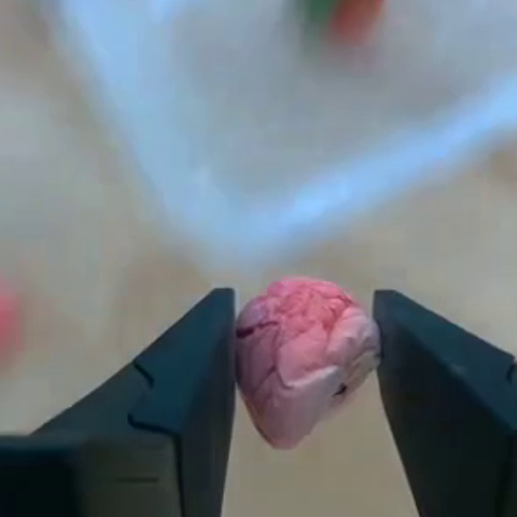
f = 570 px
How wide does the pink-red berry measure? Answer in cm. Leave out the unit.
2.5
